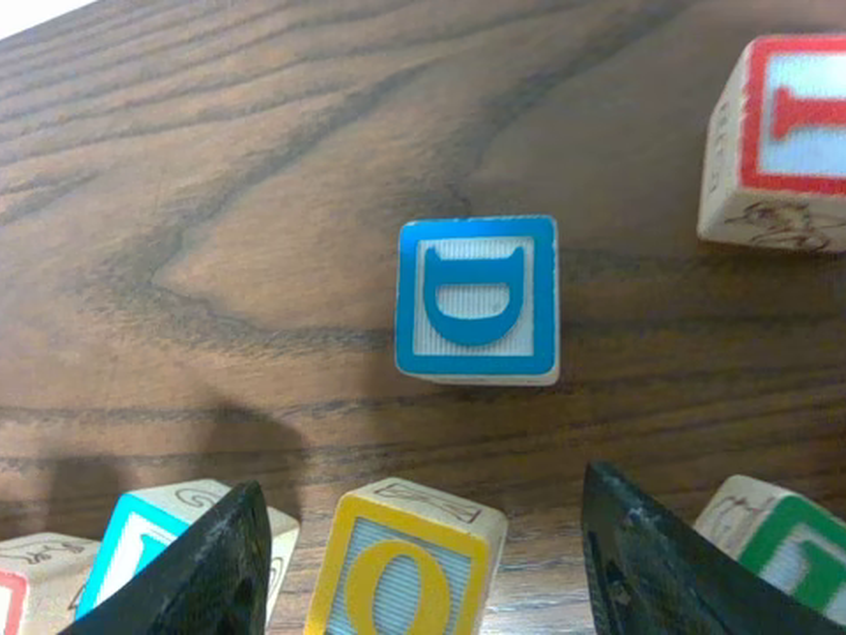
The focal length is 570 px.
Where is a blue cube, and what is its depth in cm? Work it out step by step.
Location: (478, 263)
Opposite edges: (477, 219), (477, 383)
Size in pixels = 383 - 219 = 164 px
Actual size ≈ 3.1 cm
Distance from the camera = focal length * actual size / size in pixels = 570 * 3.1 / 164 = 10.8 cm
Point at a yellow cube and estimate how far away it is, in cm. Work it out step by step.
Location: (416, 540)
Opposite edges: (327, 549), (487, 592)
Size in pixels = sqrt((487 - 327)^2 + (592 - 549)^2) = 166 px
Actual size ≈ 3.0 cm
Distance from the camera = focal length * actual size / size in pixels = 570 * 3.0 / 166 = 10.3 cm
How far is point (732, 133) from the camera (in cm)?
10.6
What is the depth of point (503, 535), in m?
0.123
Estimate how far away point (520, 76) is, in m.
0.147
